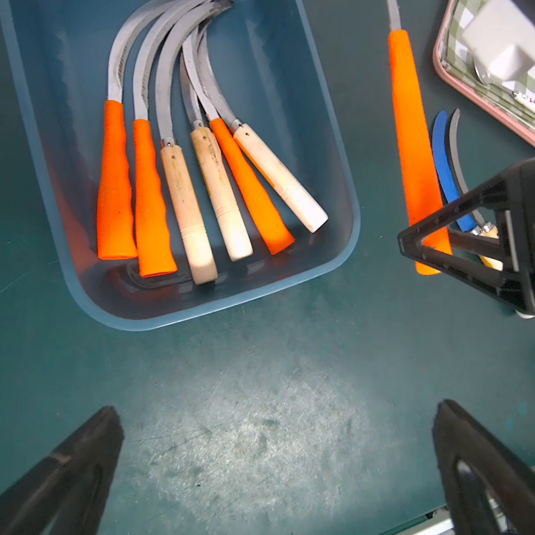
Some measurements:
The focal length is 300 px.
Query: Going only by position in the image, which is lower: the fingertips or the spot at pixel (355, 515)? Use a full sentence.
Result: The spot at pixel (355, 515) is lower in the image.
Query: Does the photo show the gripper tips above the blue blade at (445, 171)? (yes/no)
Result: No.
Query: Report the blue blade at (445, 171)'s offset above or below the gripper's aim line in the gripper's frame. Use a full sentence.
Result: On the wrist cam picture, the blue blade at (445, 171) is away from where the fingers aim, vertically, by 0.6 cm up.
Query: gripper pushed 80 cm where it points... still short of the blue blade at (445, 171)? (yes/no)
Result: no
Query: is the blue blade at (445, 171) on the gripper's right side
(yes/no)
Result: yes
